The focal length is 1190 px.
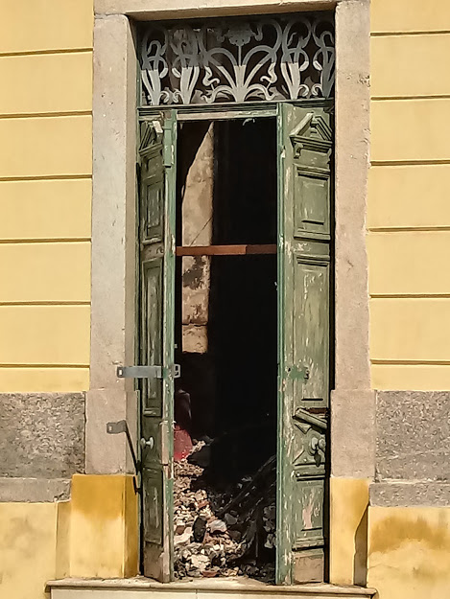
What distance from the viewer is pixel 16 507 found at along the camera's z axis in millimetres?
7516

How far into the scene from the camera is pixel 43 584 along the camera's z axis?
7.47 m

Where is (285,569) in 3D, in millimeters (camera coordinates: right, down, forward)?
(378, 1690, 7402)

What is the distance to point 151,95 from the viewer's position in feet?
26.4

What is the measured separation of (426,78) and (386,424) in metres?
2.20

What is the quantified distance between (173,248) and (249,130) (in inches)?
179

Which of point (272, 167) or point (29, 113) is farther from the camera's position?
point (272, 167)

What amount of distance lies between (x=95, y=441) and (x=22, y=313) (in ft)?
3.19

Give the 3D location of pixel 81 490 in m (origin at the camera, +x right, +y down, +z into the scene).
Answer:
(-0.93, 1.23, 7.66)

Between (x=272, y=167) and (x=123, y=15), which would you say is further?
(x=272, y=167)

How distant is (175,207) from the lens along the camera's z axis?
7.70 meters

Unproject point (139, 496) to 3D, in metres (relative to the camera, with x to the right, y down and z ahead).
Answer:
(-0.57, 1.31, 7.85)

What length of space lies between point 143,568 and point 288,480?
3.88 feet

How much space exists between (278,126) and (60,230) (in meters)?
1.59

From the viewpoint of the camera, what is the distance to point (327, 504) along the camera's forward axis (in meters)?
7.61

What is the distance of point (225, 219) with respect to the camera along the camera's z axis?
1184 cm

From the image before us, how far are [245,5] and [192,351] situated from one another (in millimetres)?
4642

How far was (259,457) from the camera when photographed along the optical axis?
1090 centimetres

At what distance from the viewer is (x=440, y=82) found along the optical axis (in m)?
7.47

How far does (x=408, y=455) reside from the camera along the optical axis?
731 cm

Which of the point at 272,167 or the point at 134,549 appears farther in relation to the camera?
the point at 272,167
